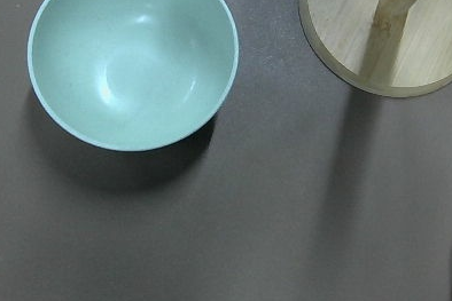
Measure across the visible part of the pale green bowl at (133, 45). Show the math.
Actual span ~ 13.3 cm
Edges: (28, 52), (238, 52)
Apparent span = 238 - 28 = 210 px
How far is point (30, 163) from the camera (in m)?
0.372
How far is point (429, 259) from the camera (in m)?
0.378
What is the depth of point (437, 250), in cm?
38.0
